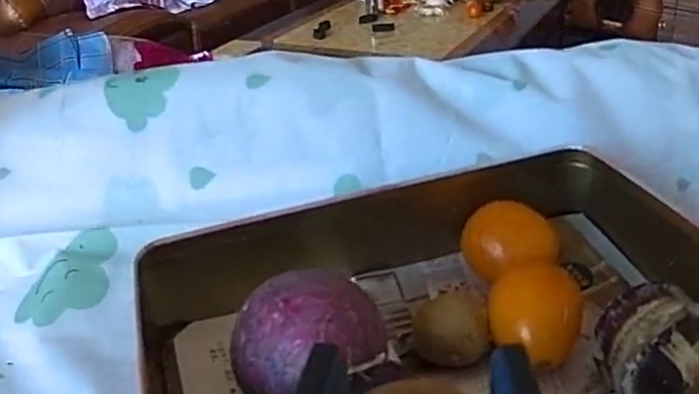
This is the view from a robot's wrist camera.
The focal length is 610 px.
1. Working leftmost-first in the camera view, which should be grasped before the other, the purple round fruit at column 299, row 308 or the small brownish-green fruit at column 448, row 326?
The purple round fruit.
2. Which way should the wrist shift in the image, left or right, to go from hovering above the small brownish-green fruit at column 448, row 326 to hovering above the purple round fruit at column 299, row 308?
Left.
